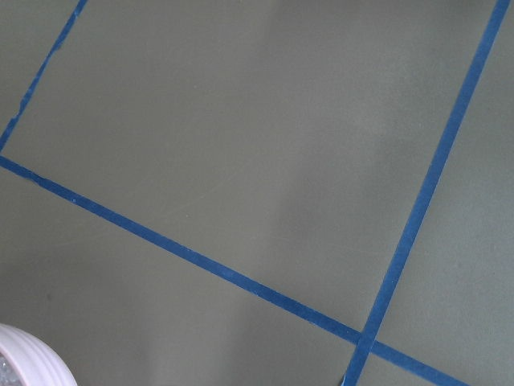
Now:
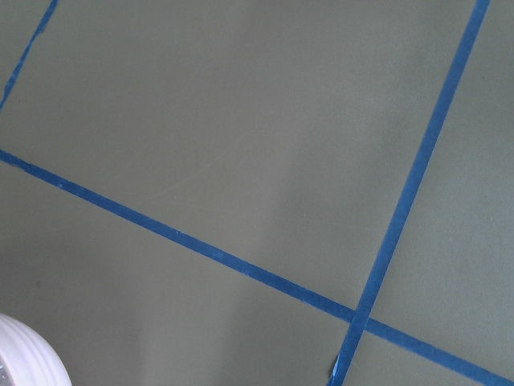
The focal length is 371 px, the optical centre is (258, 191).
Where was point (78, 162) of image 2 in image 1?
[92, 178]
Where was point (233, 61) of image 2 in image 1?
[246, 84]
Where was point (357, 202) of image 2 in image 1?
[365, 226]
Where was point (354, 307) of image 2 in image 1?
[360, 329]
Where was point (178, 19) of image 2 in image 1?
[193, 41]
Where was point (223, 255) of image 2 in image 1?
[233, 274]
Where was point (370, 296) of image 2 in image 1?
[376, 319]
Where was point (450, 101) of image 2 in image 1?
[457, 131]
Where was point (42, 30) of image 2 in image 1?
[58, 47]
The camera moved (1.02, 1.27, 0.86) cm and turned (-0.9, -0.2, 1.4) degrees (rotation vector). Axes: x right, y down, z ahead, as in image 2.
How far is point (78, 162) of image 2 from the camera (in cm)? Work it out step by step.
Same point in image 1: (92, 178)
Lens distortion: small
With the camera's turn undone = (92, 178) rotated by (0.9, 0.2, -1.4) degrees = (93, 176)
Parallax in x = 93 - 78 = 15 px
Pixels from centre = 93 - 258 = -165 px
Depth = (focal length * move right - pixels from centre * move ahead) / parallax = (371 * 1.02 - (-165) * 0.86) / 15 = (378.42 - (-141.9)) / 15 = 520.32 / 15 = 34.7 cm
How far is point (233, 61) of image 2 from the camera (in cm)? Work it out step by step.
Same point in image 1: (246, 84)
Lens distortion: small
With the camera's turn undone = (246, 84) rotated by (0.9, 0.2, -1.4) degrees = (245, 78)
Parallax in y = 78 - 61 = 17 px
Pixels from centre = 78 - 191 = -113 px
Depth = (focal length * move down - pixels from centre * move ahead) / parallax = (371 * 1.27 - (-113) * 0.86) / 17 = (471.17 - (-97.18)) / 17 = 568.35 / 17 = 33.4 cm
